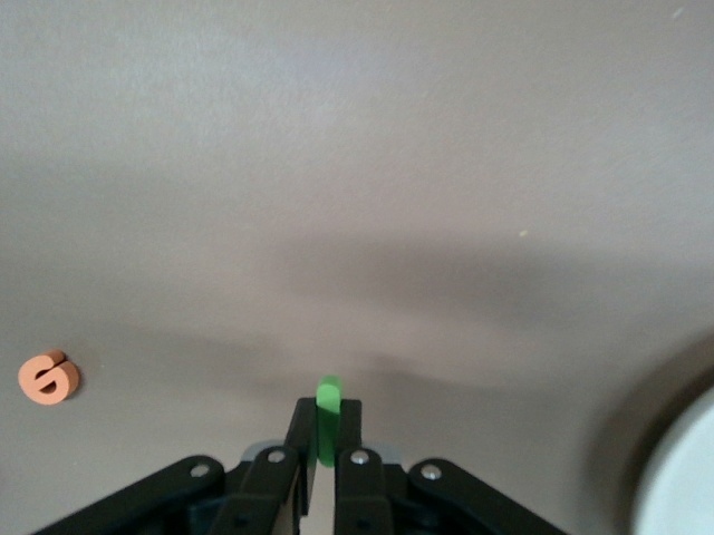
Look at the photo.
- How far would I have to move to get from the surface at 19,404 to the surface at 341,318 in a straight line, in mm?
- 178 mm
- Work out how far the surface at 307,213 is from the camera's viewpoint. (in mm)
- 199 mm
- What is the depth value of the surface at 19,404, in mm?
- 226 mm
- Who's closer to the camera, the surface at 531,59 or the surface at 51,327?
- The surface at 531,59
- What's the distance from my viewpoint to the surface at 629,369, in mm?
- 208 mm
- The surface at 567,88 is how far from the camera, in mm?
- 183 mm
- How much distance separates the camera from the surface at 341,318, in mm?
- 209 mm
